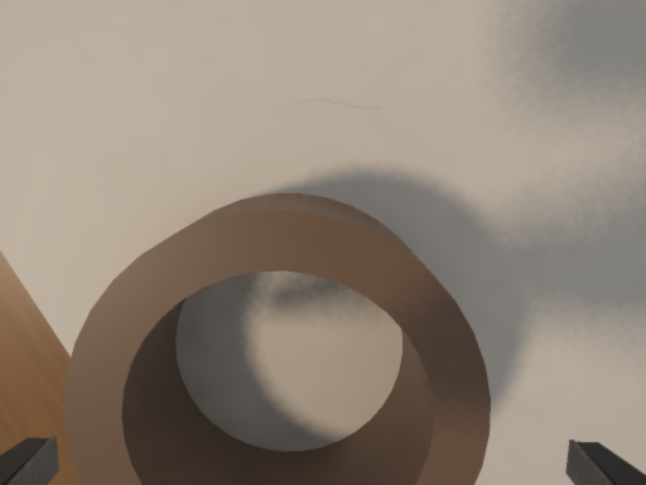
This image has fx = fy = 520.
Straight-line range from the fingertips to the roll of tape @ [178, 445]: seven centimetres.
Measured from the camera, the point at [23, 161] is sixteen centimetres away.
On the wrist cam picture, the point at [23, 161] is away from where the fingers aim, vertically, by six centimetres up.
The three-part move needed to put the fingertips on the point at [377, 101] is two centimetres to the right, seven centimetres up and seven centimetres forward.
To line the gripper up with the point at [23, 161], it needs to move nine centimetres to the left.
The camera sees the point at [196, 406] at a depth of eighteen centimetres.
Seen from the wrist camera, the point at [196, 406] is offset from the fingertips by four centimetres to the left.
